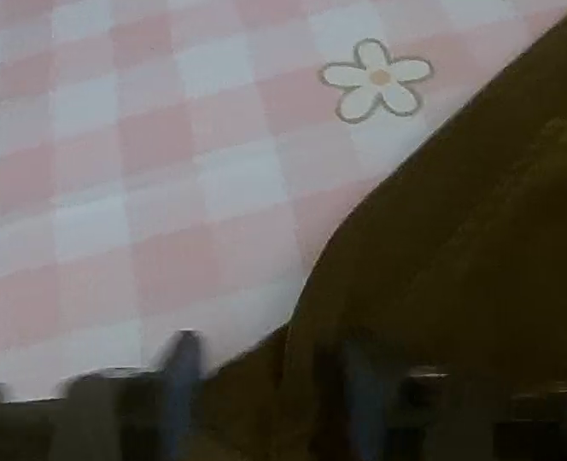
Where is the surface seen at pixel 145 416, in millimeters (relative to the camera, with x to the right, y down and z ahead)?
(-21, 28, 91)

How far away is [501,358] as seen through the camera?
15.3 cm

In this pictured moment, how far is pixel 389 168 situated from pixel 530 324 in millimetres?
70

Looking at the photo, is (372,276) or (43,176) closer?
(372,276)

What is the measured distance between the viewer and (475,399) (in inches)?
3.65

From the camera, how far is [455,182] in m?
0.177

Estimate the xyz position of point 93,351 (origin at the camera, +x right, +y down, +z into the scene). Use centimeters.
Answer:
(-5.7, 3.7, 18.3)

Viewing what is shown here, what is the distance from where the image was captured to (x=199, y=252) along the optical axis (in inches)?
7.66

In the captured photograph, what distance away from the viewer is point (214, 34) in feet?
0.784

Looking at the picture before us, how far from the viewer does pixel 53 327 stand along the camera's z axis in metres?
0.188

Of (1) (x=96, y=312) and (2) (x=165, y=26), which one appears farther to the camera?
(2) (x=165, y=26)

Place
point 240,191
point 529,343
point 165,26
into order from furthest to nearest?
1. point 165,26
2. point 240,191
3. point 529,343

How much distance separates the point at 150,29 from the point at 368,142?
4.13 inches

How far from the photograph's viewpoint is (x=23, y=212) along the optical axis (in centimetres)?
20.9

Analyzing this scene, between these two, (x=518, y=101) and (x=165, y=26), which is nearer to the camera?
(x=518, y=101)

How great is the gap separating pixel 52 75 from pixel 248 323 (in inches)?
5.31

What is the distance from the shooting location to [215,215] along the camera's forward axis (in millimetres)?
200

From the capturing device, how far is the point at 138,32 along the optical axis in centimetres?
24.6

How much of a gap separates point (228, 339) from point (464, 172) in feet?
0.272

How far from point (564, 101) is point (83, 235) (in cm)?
16.3

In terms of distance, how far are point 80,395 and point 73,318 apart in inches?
4.03

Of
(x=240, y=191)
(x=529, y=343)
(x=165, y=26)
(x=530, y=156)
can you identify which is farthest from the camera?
(x=165, y=26)

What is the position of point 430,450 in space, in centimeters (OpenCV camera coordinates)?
(1.9, 2.9, 7.9)
